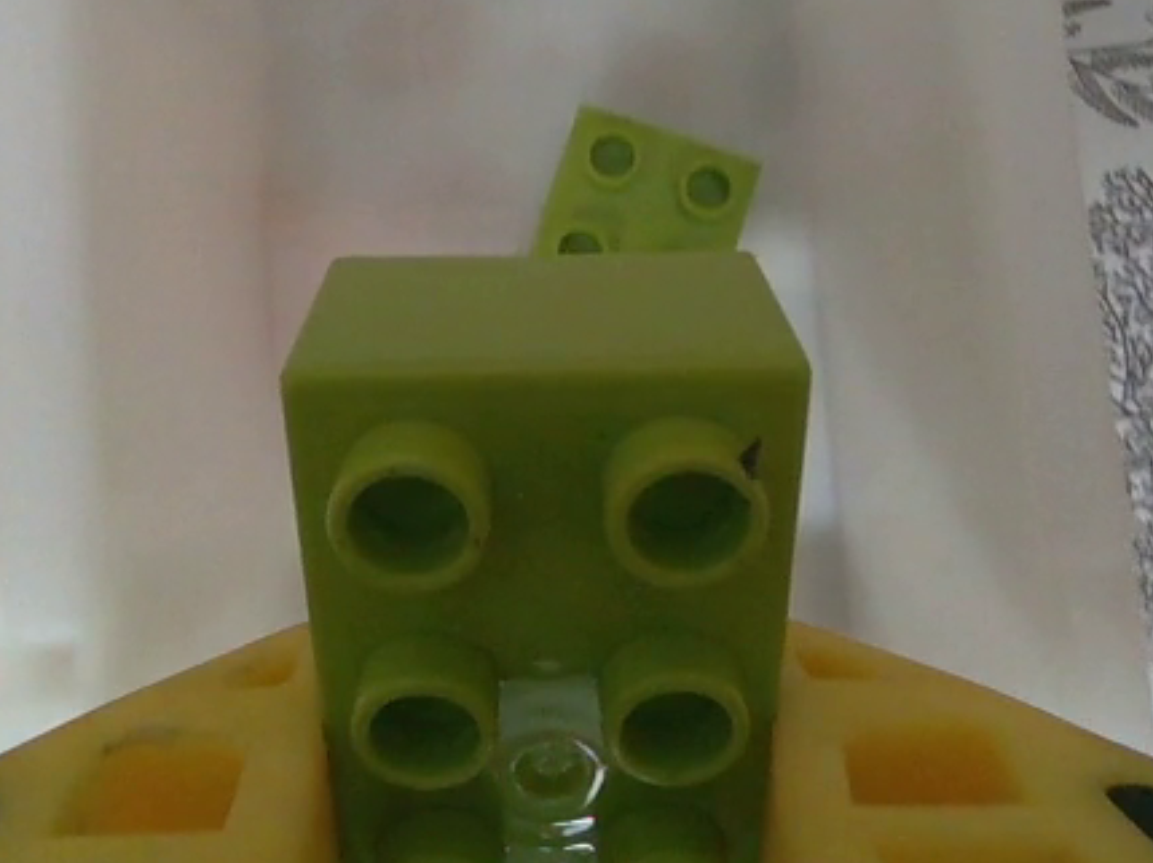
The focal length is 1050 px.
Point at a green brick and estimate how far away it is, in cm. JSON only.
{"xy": [551, 446], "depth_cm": 6.4}
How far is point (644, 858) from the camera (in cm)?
7.2
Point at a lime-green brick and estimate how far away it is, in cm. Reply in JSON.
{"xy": [639, 186], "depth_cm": 17.0}
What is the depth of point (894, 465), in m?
0.151
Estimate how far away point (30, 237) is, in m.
0.115
